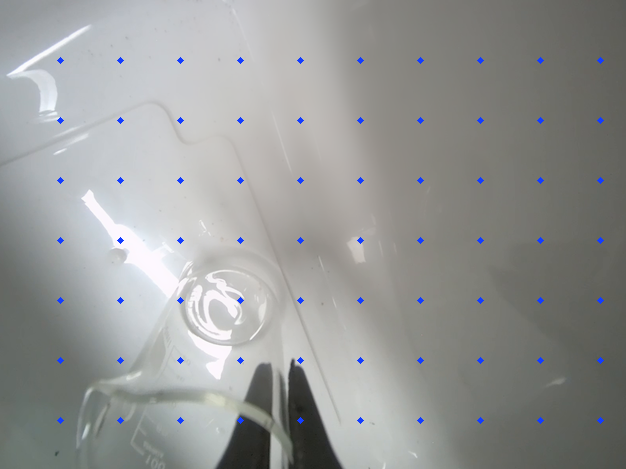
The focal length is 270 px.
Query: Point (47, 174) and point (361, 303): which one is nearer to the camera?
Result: point (47, 174)
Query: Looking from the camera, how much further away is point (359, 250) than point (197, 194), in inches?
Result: 1.0
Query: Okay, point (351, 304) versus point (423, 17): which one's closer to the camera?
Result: point (423, 17)
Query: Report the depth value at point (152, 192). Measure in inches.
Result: 4.3
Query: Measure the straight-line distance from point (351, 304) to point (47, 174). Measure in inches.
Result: 6.0
